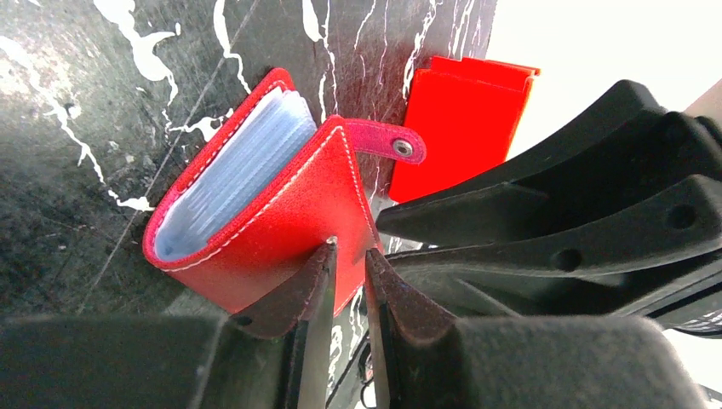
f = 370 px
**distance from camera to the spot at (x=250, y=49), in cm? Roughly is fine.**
I'd say 12 centimetres.

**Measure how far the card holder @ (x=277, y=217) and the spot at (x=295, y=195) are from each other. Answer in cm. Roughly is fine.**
Approximately 1 centimetre.

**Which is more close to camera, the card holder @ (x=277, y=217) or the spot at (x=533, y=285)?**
Closer: the card holder @ (x=277, y=217)

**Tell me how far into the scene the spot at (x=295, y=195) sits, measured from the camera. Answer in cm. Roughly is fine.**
The spot at (x=295, y=195) sits about 12 centimetres away.

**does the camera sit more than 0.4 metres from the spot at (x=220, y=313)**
No.

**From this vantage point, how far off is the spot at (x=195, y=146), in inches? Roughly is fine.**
Roughly 4 inches.

